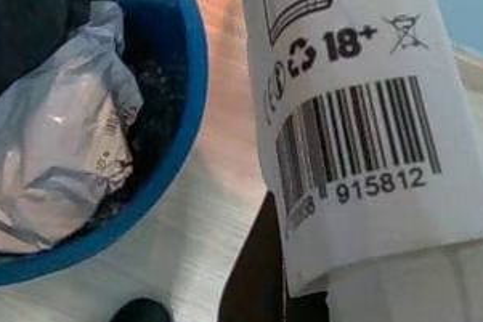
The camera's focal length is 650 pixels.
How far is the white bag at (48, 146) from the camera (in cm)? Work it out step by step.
Actual size: about 13.3 cm
Opposite edges: (9, 88), (94, 212)
Size in pixels = sqrt((94 - 9)^2 + (212 - 88)^2) = 150 px
Depth = focal length * actual size / size in pixels = 650 * 13.3 / 150 = 57.6 cm
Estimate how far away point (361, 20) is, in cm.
6.8
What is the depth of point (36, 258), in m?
0.413
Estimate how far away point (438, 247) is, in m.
0.060
